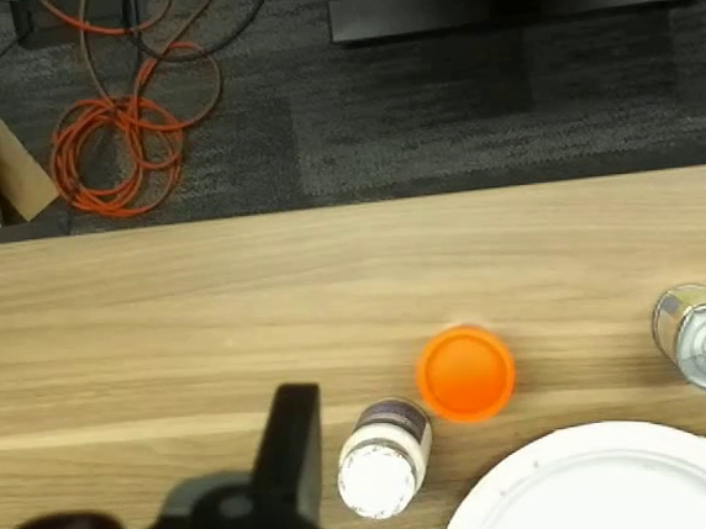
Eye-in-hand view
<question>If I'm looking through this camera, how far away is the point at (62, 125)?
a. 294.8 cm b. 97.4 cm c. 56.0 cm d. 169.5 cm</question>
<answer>d</answer>
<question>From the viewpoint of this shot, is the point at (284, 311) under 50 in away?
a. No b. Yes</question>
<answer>b</answer>
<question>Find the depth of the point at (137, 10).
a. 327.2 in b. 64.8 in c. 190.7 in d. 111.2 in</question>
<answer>b</answer>
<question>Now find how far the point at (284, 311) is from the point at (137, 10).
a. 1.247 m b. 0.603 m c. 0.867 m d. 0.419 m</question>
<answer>a</answer>
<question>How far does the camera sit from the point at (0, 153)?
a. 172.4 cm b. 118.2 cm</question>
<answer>a</answer>
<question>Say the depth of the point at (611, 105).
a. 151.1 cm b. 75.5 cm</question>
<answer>a</answer>
